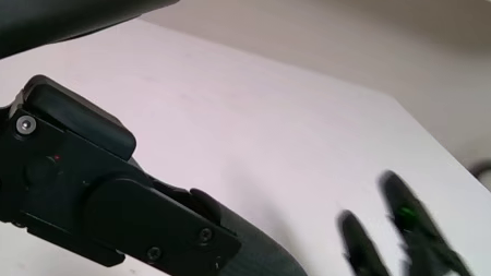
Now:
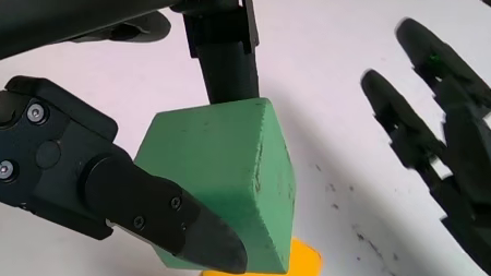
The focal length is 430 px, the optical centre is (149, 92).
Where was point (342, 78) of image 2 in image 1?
[317, 197]
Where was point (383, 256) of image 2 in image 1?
out of view
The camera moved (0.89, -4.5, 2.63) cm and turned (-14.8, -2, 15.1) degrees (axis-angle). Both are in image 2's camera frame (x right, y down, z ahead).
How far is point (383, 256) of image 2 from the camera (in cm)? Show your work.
Match in image 1: out of view, so can't triangulate
Depth by eye ≈ 30.8 cm
